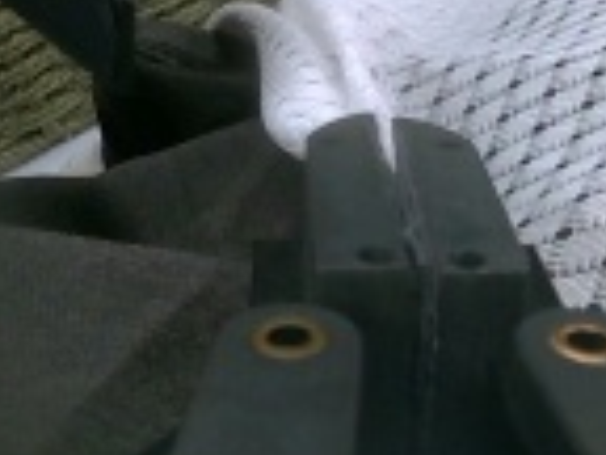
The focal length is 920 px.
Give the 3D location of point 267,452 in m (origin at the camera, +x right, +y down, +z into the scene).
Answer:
(-0.002, 0.014, 0.061)

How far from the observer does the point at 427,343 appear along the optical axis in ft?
0.267

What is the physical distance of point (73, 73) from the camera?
319mm

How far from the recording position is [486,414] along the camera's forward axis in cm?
8.2

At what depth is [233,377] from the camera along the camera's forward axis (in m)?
0.068

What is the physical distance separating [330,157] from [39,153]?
0.832 feet

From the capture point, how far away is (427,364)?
0.082 m

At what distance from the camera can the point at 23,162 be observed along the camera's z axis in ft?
1.089

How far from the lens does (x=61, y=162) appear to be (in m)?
0.329

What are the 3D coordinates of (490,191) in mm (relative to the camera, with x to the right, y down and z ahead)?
(19, -4, 93)

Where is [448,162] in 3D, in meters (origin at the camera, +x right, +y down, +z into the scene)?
(0.016, -0.007, 0.100)

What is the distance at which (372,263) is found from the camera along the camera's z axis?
0.081 m

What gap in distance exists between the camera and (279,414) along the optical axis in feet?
0.211

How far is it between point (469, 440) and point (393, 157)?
0.035 meters
